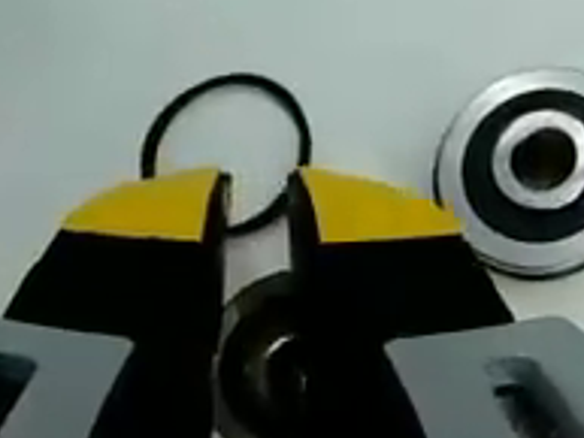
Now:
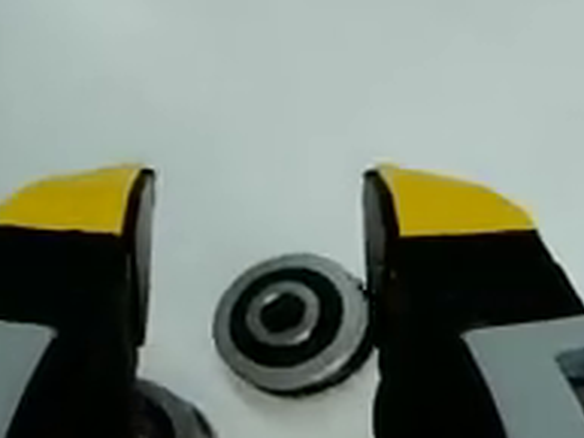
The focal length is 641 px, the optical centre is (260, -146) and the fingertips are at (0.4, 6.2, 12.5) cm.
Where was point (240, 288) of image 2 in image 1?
[477, 129]
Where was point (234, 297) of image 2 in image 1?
[468, 140]
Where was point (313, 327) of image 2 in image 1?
out of view
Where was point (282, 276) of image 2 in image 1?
[533, 108]
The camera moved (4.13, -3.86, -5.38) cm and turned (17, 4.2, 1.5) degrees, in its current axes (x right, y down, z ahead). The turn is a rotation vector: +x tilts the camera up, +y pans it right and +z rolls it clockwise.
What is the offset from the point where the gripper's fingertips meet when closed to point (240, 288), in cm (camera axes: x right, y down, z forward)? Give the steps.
In image 1: (477, 129)
Lens distortion: too large to triangulate
Depth by eye ≈ 14.9 cm
Right of the camera ≈ -0.6 cm
Down from the camera ≈ 12.1 cm
Offset = (right, down, depth) - fingertips = (-0.6, 12.1, 14.9) - (0.4, 6.2, 12.5) = (-1.0, 5.9, 2.4) cm
Is that point where the fingertips would close? no
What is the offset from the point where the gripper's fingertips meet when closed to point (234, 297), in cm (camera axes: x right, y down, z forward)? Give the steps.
In image 1: (468, 140)
Lens distortion: too large to triangulate
Depth by eye ≈ 14.6 cm
Right of the camera ≈ -0.7 cm
Down from the camera ≈ 12.2 cm
Offset = (right, down, depth) - fingertips = (-0.7, 12.2, 14.6) - (0.4, 6.2, 12.5) = (-1.1, 6.0, 2.1) cm
Is that point where the fingertips would close? no
